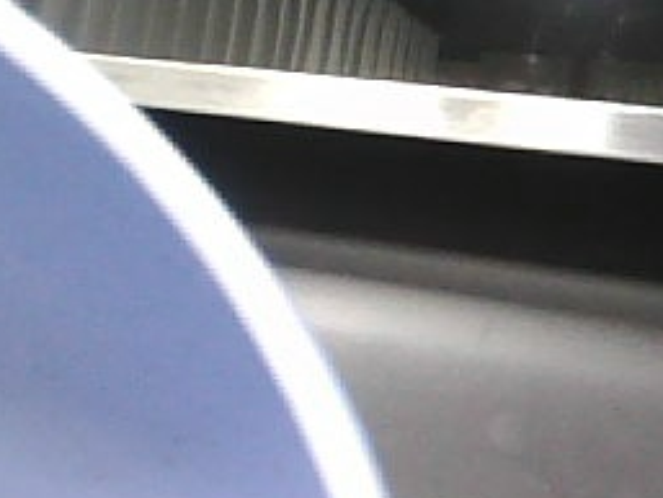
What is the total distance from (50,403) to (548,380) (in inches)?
8.62

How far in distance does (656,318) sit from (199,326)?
0.232 meters

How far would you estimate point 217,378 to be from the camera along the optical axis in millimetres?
144

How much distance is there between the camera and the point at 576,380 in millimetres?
349

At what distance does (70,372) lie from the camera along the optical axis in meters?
0.154

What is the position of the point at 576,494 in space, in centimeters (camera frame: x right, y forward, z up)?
(6.5, 33.3, -6.5)

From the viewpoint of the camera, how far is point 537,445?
344mm

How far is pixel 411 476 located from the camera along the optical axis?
1.155 ft

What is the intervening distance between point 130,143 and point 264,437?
0.046 meters

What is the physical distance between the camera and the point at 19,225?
0.146 meters

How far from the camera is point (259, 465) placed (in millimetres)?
146

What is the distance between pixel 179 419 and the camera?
14.9 cm

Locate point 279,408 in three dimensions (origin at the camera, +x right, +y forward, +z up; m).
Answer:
(-0.006, 0.140, -0.018)

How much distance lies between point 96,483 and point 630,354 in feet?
0.723

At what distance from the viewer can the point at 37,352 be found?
15.4 cm

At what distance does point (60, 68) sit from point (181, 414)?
0.052m

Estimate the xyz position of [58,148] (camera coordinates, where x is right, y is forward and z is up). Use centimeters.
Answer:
(-2.9, 13.5, 1.1)
